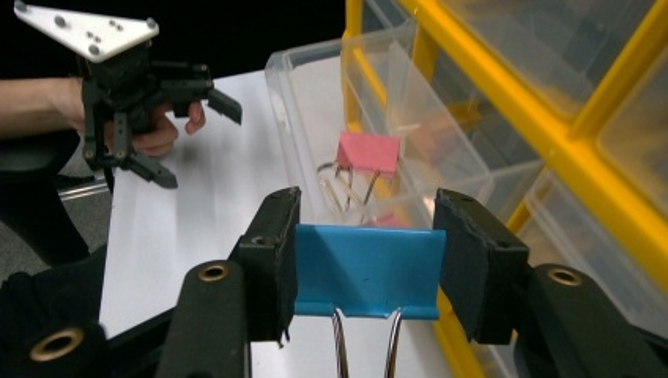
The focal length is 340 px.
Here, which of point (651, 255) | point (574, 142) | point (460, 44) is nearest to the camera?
point (651, 255)

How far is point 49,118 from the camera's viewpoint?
1.192 feet

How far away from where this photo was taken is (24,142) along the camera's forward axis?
0.392 m

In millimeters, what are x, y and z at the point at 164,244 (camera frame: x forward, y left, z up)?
(352, 174, -58)

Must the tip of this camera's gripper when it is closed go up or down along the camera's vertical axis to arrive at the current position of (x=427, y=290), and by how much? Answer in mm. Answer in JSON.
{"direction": "down", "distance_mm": 18}

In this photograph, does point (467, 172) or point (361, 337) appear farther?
point (361, 337)

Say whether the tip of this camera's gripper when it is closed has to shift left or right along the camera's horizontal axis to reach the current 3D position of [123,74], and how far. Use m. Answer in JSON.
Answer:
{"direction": "left", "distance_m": 0.190}

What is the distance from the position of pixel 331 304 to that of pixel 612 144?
0.107 meters

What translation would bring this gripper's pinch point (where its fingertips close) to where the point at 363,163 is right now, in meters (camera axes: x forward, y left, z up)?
(0.121, -0.011, 0.024)

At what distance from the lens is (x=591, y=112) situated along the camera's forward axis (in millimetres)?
114

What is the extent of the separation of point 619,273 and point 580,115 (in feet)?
0.179

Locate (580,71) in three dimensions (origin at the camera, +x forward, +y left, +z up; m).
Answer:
(0.118, -0.086, 0.041)

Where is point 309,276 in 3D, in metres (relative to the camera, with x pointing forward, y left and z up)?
(0.081, 0.006, -0.021)

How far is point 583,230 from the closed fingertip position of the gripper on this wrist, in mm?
84

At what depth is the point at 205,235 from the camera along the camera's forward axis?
35.7cm

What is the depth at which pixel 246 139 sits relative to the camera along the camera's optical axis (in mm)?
443

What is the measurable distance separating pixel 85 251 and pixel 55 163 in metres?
0.242

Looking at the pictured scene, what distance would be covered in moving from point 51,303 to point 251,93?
35.5cm

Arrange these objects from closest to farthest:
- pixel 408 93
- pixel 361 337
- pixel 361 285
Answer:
1. pixel 361 285
2. pixel 408 93
3. pixel 361 337

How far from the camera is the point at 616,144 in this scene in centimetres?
11.1

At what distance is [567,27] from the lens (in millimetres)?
119

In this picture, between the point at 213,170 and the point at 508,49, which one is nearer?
the point at 508,49

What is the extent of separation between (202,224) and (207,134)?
0.465 ft

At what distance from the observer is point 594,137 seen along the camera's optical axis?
11.9 centimetres

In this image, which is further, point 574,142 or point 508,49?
point 508,49

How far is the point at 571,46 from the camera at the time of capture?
120 mm

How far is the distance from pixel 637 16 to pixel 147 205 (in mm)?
418
